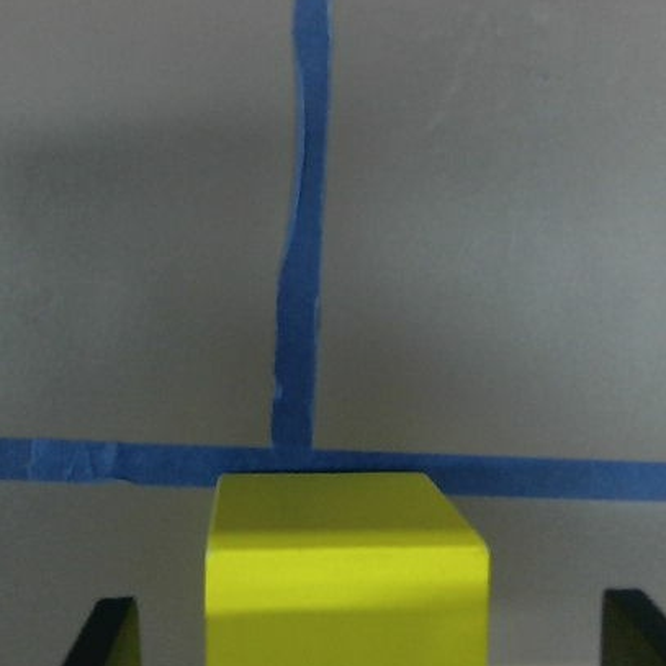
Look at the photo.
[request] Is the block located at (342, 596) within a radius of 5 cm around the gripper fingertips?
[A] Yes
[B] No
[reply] A
